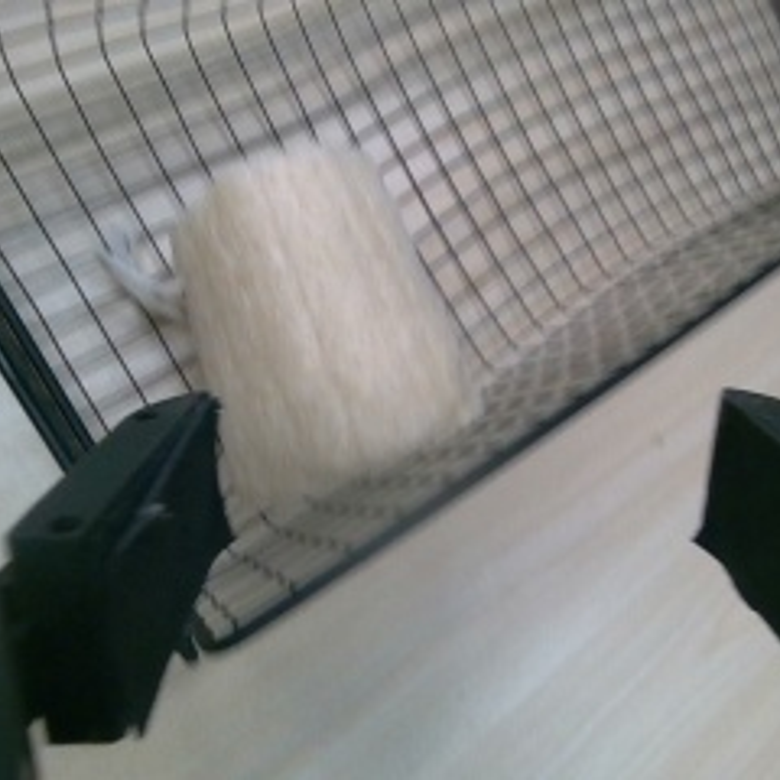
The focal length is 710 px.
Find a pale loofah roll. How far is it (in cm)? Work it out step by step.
Position in the image: (326, 339)
Endpoints: (240, 168), (370, 472)
Size in the image = sqrt((370 - 240)**2 + (472 - 168)**2) = 331 px
True size ~ 7.5 cm
Distance from the camera = focal length * true size / size in the image = 710 * 7.5 / 331 = 16.1 cm
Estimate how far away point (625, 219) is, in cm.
27.9
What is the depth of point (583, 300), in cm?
26.6
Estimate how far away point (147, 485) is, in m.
0.077
